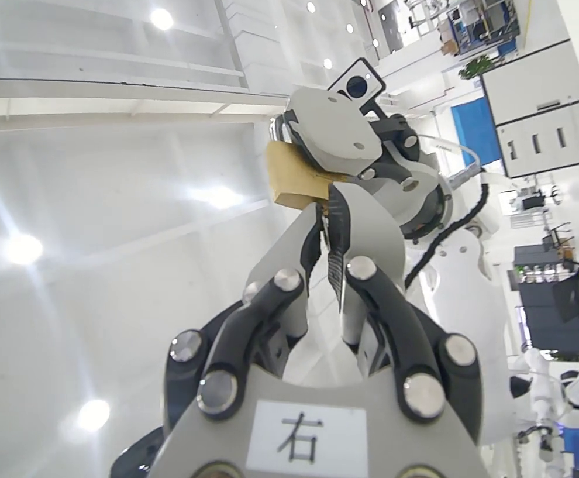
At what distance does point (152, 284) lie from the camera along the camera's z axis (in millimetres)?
2986

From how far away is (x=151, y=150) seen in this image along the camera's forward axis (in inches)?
119.29

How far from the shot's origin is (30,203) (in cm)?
237.7

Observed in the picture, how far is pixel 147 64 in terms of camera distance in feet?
9.69

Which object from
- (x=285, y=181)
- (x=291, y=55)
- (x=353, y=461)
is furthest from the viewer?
(x=291, y=55)

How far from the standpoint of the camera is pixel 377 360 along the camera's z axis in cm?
7.9

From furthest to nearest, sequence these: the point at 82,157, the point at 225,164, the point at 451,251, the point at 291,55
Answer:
the point at 291,55 → the point at 225,164 → the point at 82,157 → the point at 451,251

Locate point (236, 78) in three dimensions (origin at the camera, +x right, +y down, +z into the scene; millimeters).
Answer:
(-717, -2241, 3749)

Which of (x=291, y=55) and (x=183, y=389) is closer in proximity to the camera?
(x=183, y=389)

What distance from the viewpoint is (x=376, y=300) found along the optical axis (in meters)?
0.08

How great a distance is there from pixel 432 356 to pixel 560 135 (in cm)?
162.9

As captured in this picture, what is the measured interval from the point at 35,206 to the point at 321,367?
3.85 metres

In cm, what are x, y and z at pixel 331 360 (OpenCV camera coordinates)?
(67.6, 180.8, 441.1)

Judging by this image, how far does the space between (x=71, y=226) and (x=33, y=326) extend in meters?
0.84

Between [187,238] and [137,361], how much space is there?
126.1 cm

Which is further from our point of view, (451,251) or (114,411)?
(114,411)

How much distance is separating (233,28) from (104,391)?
14.552 feet

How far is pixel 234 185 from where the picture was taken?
372.1cm

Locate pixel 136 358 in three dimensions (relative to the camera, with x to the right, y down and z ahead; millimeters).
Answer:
(-1415, 1113, 2863)

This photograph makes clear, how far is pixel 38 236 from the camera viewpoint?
2413 millimetres

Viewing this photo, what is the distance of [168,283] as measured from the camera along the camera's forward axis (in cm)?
308.9

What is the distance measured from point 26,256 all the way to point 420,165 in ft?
10.17

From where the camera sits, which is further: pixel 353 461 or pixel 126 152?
pixel 126 152
